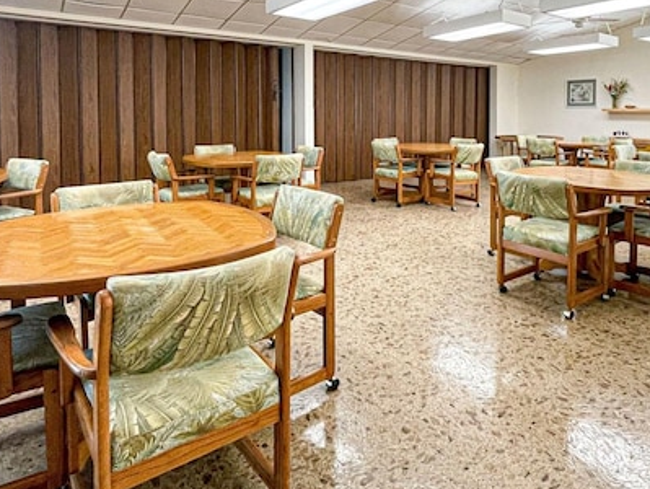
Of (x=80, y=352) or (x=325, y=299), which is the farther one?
(x=325, y=299)

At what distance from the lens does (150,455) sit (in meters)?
1.43

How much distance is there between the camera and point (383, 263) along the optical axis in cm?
465

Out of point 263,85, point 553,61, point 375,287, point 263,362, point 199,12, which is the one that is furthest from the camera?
point 553,61

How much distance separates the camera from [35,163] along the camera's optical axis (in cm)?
447

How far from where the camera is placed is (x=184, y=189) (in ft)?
19.1

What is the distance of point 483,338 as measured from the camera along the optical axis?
3079 mm

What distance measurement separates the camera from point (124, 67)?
741cm

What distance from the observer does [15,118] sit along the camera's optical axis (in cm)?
682

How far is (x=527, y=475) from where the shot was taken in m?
1.91

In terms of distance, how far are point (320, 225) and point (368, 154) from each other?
7853 mm

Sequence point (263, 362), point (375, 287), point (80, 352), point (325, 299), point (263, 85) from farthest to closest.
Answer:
point (263, 85), point (375, 287), point (325, 299), point (263, 362), point (80, 352)

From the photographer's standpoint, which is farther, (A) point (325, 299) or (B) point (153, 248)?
(A) point (325, 299)

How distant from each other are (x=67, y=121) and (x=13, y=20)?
3.92 ft

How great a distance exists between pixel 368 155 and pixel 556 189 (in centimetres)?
708

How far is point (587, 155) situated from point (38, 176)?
24.3ft

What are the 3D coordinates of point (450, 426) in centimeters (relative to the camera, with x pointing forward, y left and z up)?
(223, -50, -72)

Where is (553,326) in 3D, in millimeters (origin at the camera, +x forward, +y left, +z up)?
(3217, -1326, -477)

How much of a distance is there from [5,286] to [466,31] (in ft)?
22.0

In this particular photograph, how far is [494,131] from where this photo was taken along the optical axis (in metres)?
11.5

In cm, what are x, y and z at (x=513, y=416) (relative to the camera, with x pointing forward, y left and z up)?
(228, -78, -70)

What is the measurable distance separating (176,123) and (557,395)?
22.0 feet

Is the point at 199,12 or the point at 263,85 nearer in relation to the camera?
the point at 199,12
